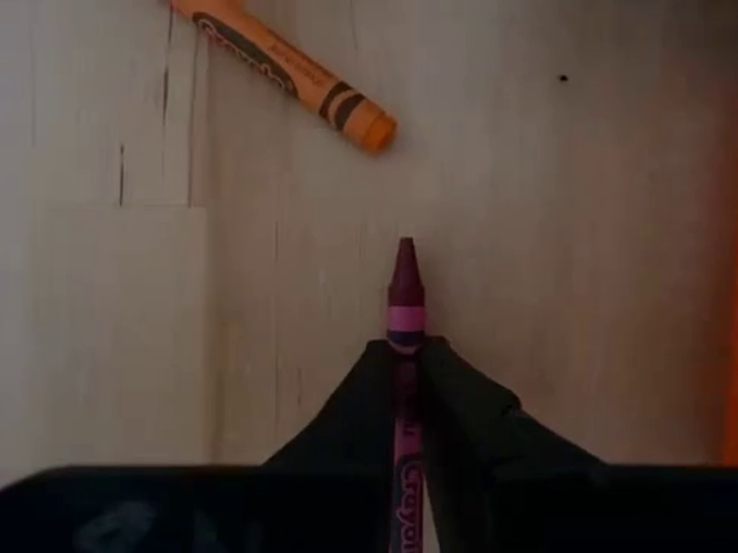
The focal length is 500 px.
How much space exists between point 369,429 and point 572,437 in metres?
0.061

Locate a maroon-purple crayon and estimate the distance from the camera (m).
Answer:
(405, 292), 0.099 m

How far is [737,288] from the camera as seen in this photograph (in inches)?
3.95

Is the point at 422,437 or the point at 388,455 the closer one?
the point at 388,455

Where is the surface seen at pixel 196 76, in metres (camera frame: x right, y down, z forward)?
(-0.037, -0.043, 0.107)

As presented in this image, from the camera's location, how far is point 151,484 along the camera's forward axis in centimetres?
3.3

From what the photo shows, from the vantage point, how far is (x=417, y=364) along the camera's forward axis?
9.9 centimetres

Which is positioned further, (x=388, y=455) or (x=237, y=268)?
(x=237, y=268)

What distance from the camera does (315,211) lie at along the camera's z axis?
10.7 centimetres

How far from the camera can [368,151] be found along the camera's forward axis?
0.105m

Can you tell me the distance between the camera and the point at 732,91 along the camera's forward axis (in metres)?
0.099

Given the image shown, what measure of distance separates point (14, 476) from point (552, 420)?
0.411ft

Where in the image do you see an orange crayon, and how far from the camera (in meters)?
(285, 71), 0.102 meters

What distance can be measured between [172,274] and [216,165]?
2.6cm

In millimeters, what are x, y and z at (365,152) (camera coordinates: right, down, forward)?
(-1, -26, 106)

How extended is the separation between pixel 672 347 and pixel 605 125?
0.158ft

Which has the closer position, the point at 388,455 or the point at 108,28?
the point at 388,455

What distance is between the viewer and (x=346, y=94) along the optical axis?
3.96 inches

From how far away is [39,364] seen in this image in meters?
0.114
